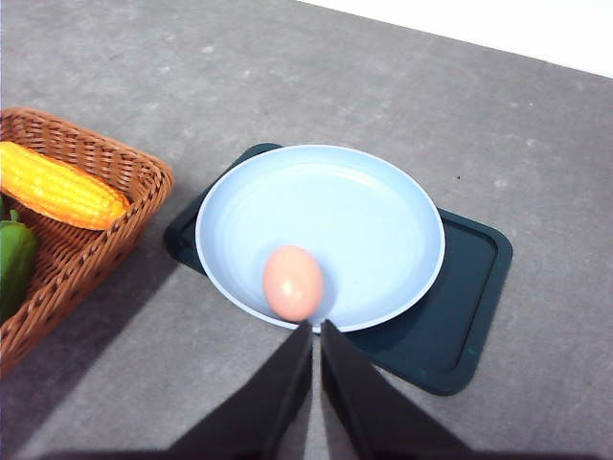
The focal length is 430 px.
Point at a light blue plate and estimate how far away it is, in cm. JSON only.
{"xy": [337, 201], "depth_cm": 39.8}
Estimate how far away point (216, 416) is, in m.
0.07
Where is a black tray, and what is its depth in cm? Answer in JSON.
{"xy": [431, 345], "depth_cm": 31.6}
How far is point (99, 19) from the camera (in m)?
0.64
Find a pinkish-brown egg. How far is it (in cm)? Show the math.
Pixel: (292, 280)
Edge pixels: (293, 245), (293, 320)
Apparent size = 320 - 245 = 75 px
Actual size: about 5.4 cm
Distance from the camera = focal length * actual size / apparent size = 430 * 5.4 / 75 = 31.0 cm
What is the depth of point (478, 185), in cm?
43.4
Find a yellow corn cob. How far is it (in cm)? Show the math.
Pixel: (50, 186)
Edge pixels: (48, 215), (68, 164)
Apparent size = sqrt((68 - 48)^2 + (215 - 164)^2) = 55 px
Actual size: about 4.4 cm
Distance from the camera = focal length * actual size / apparent size = 430 * 4.4 / 55 = 34.4 cm
